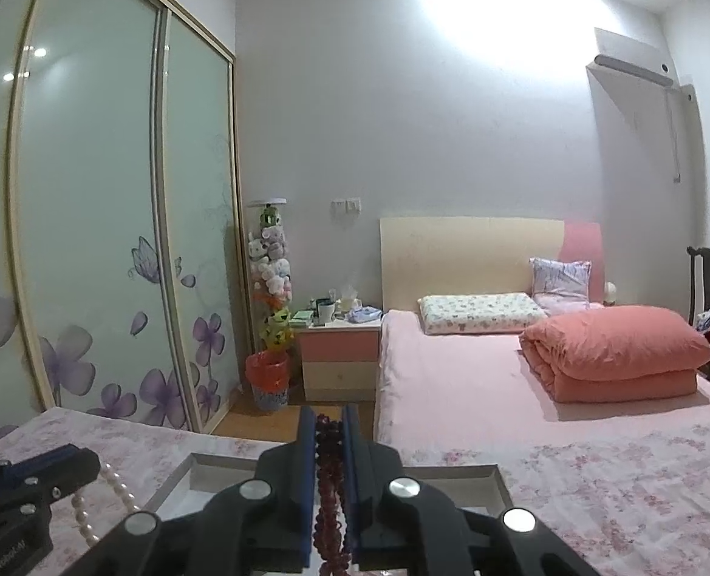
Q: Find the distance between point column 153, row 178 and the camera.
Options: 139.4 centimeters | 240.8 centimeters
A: 139.4 centimeters
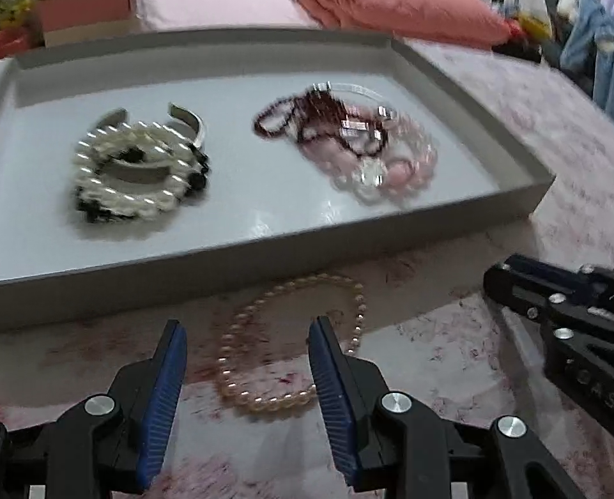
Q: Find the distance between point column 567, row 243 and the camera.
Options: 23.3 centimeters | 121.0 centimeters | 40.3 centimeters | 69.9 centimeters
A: 23.3 centimeters
